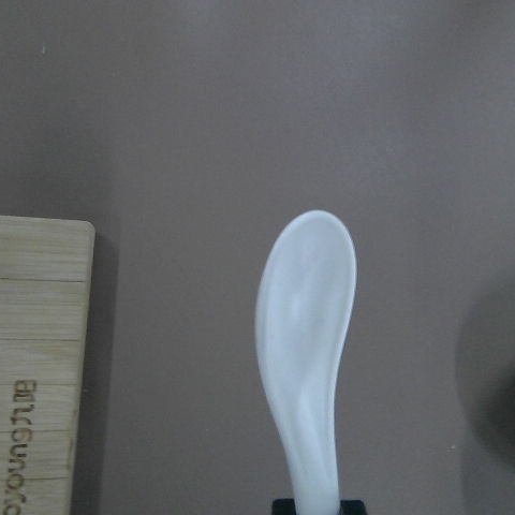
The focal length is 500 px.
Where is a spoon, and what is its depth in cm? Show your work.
Position in the image: (306, 295)
Endpoints: (257, 359), (338, 364)
Size in the image = √((338 − 257)² + (364 − 359)²) = 81 px
Actual size ≈ 2.7 cm
Depth = focal length × actual size / size in the image = 500 × 2.7 / 81 = 16.7 cm
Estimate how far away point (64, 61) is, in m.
0.296
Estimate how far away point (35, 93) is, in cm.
28.8
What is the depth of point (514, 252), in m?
0.359
